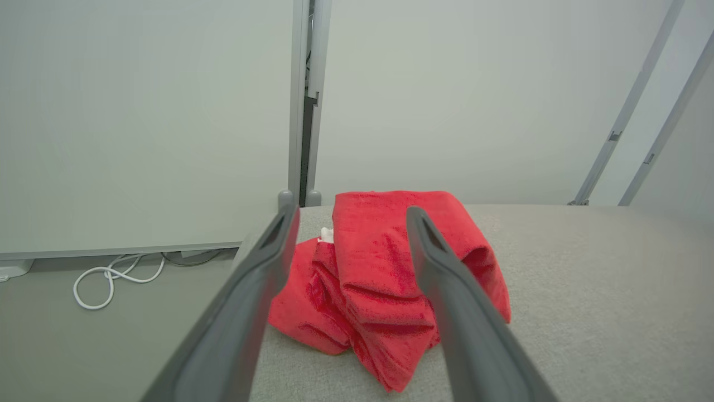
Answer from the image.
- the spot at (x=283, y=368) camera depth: 22.1 centimeters
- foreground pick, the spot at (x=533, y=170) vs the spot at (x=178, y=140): the spot at (x=178, y=140)
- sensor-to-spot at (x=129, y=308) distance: 63.6 centimeters
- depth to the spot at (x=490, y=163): 88.1 centimeters
